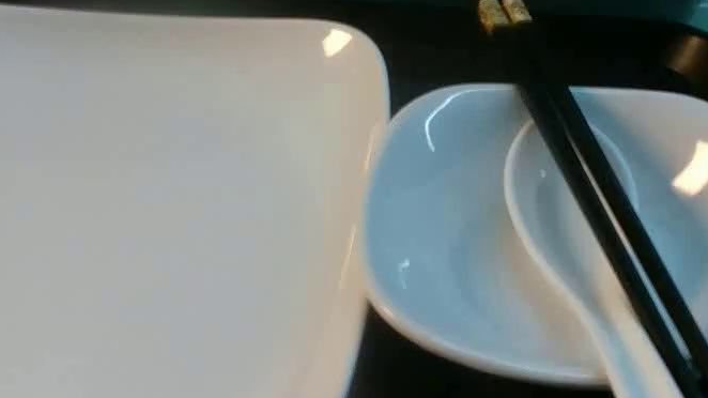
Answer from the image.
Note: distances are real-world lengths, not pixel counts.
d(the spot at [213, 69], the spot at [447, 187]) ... 10.7 centimetres
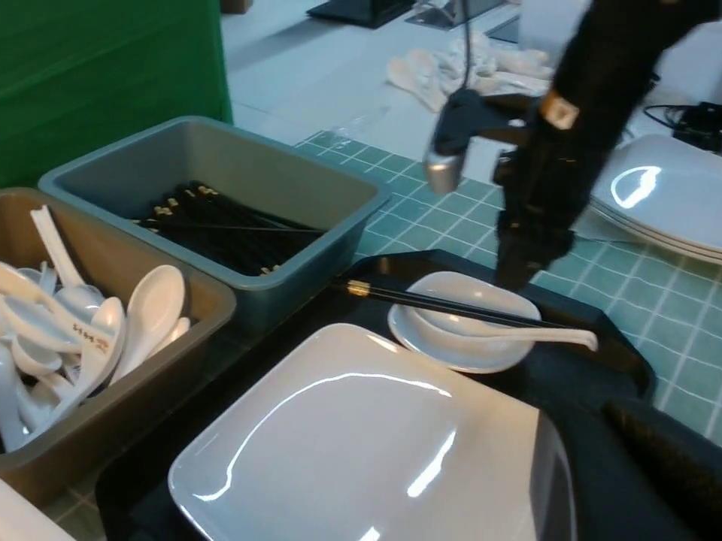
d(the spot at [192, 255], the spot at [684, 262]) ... 54.2 centimetres
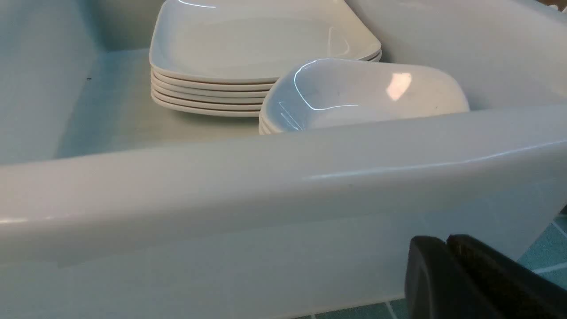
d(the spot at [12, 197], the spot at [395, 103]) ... 24.0 centimetres
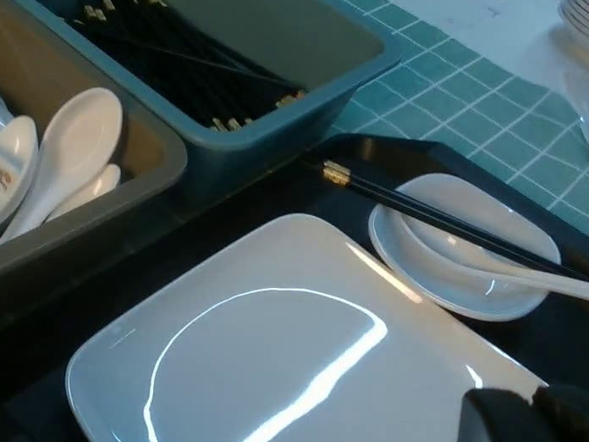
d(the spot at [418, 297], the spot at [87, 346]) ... 22.4 centimetres
